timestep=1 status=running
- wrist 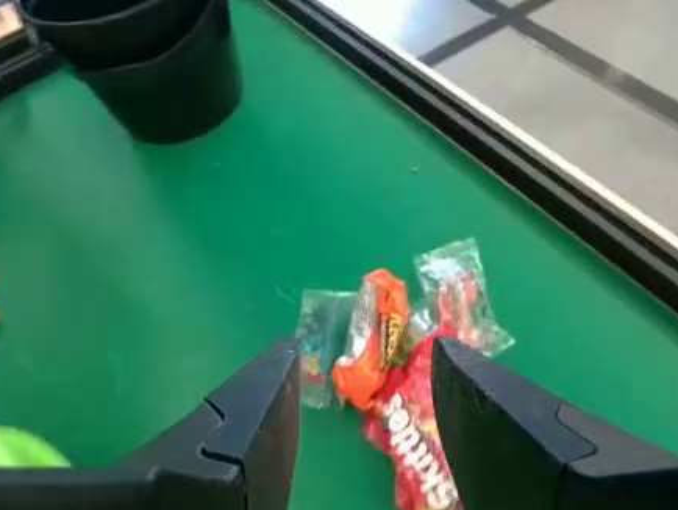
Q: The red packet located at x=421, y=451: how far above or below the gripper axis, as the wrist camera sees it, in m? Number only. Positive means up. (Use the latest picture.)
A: -0.10
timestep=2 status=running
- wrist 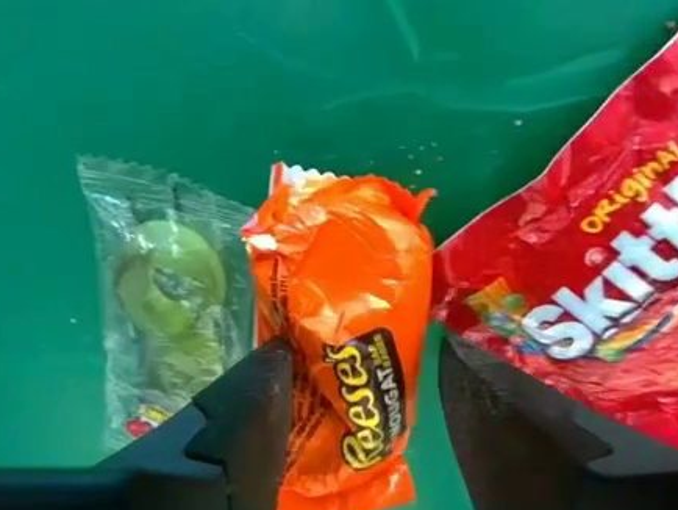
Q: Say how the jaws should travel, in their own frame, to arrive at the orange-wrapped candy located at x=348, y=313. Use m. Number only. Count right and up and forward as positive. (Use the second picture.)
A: [-0.01, 0.02, -0.01]
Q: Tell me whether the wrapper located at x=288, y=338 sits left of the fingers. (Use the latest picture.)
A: Yep
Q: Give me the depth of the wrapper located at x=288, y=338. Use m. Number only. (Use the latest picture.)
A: 0.10
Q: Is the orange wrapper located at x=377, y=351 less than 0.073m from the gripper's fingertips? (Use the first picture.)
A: Nope
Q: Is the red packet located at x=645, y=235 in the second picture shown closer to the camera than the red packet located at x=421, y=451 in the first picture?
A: Yep
